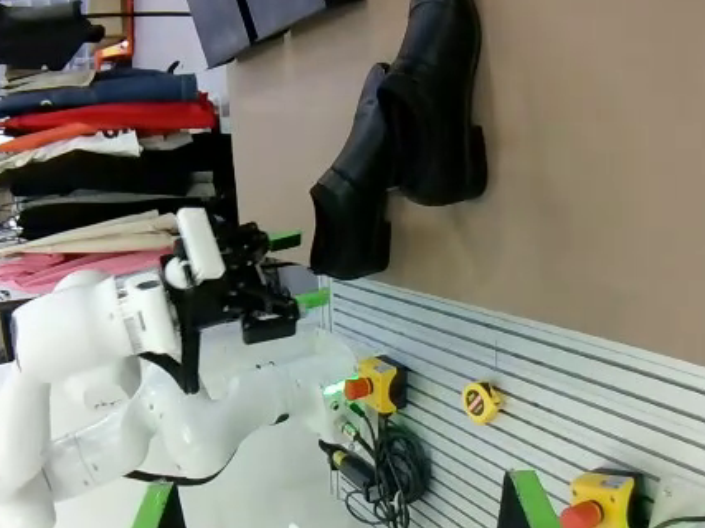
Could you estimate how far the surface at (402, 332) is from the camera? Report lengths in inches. About 40.2 inches.
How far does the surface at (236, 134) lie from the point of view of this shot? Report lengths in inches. About 46.1 inches.
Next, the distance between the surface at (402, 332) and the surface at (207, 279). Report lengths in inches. About 19.9 inches.
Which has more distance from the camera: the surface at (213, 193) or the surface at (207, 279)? The surface at (213, 193).
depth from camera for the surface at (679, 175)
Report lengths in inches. About 16.5 inches.
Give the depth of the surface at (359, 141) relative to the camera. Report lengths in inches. About 27.9 inches.
